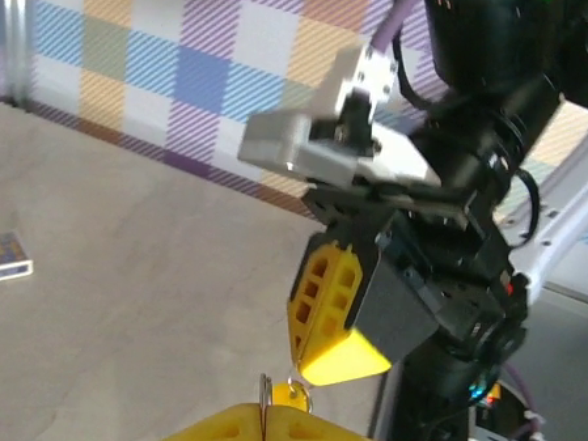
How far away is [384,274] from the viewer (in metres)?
0.229

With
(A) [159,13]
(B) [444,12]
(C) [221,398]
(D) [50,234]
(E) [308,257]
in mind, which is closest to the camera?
(B) [444,12]

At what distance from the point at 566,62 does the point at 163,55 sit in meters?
0.665

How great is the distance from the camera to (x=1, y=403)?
0.381m

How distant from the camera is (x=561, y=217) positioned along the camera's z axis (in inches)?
16.87

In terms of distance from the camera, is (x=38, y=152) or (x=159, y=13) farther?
(x=159, y=13)

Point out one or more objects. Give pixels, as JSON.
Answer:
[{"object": "key", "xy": [296, 394]}]

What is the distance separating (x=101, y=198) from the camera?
26.27 inches

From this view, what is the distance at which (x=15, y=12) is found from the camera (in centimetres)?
81.8

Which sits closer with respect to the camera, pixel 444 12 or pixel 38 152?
pixel 444 12

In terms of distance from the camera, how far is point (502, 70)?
235 mm

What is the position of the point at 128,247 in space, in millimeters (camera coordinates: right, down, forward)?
(-194, 32, 593)

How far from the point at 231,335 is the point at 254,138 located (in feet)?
1.077

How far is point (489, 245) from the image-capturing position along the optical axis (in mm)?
226

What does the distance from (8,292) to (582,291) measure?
751 mm

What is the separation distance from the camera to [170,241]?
62.5cm

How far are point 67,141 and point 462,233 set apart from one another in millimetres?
706

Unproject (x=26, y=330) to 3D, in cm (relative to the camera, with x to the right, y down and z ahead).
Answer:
(-24.3, 10.0, 44.8)
